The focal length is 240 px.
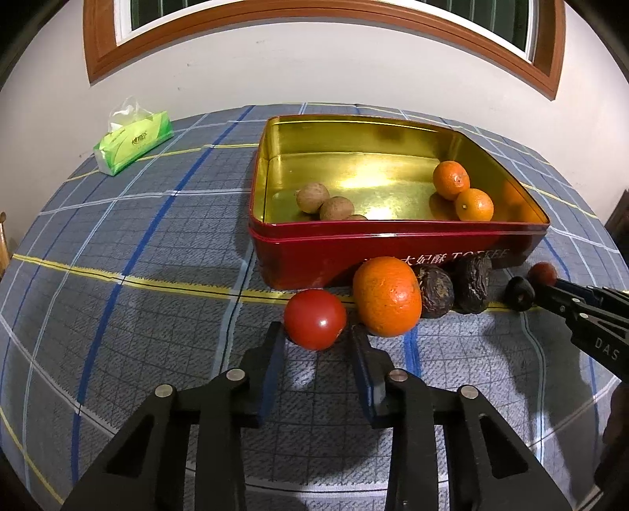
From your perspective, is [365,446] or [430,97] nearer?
[365,446]

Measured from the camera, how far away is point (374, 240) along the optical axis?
11.8 centimetres

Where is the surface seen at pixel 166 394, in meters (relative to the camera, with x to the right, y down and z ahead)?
(-0.050, 0.043, 0.061)

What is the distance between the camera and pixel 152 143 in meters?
0.296

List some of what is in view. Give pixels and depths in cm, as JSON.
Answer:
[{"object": "desk", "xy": [118, 244], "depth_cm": 17.0}, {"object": "green tissue pack", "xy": [134, 142], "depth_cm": 26.2}, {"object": "red toffee tin", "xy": [393, 252], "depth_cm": 12.6}]

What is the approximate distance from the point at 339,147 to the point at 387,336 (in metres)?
0.219

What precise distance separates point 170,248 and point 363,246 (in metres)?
0.147

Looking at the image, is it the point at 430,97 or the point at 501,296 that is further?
the point at 430,97

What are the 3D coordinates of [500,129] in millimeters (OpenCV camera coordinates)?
(602, -449, 521)

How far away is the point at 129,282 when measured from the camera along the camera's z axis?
14.5 cm

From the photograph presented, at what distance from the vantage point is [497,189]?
0.635ft

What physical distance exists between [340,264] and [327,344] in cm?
4.4

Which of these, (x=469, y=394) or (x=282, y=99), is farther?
(x=282, y=99)

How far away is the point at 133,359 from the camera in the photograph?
11.0 centimetres

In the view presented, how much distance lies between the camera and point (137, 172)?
25.6cm

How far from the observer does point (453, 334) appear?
12.7 cm

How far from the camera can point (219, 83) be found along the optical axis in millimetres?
454

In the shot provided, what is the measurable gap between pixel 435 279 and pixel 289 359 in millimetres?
92
